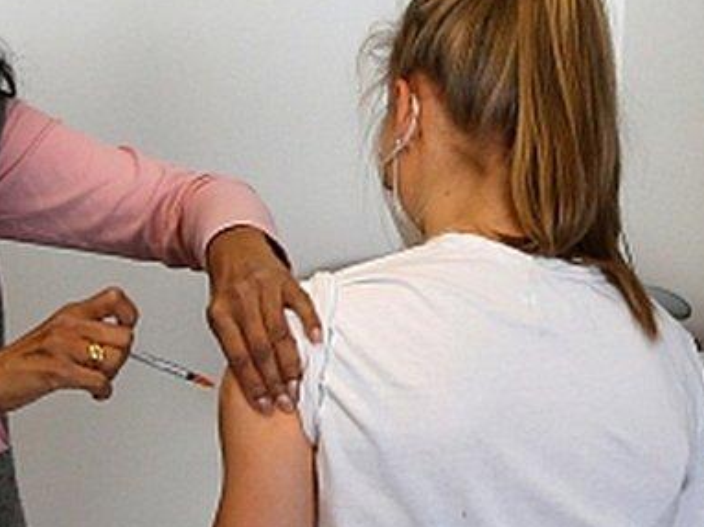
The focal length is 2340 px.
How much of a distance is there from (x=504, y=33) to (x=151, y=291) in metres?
1.63

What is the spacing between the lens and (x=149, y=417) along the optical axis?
10.3 feet

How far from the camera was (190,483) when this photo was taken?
319cm

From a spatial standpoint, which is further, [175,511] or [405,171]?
[175,511]

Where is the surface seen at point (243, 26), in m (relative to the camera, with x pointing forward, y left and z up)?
(3.13, 0.14, 0.32)

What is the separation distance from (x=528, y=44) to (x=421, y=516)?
0.32 m

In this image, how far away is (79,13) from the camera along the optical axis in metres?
2.99

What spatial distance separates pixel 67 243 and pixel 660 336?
2.19 feet

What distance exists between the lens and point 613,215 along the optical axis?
1.59 metres

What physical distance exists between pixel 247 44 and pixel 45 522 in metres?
0.68

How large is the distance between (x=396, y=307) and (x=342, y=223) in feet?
5.80

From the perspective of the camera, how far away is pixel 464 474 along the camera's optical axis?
1489 mm

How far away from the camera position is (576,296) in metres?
1.55

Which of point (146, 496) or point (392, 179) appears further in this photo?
point (146, 496)

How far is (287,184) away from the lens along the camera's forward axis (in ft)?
10.5

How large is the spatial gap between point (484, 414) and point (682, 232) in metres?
1.82

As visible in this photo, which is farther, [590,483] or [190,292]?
[190,292]

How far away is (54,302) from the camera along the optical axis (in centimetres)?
303

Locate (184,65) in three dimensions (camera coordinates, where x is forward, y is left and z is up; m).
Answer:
(3.09, 0.22, 0.26)

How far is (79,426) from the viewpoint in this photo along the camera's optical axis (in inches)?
121

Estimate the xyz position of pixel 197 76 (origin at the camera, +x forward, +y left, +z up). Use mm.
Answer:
(3101, 202, 247)
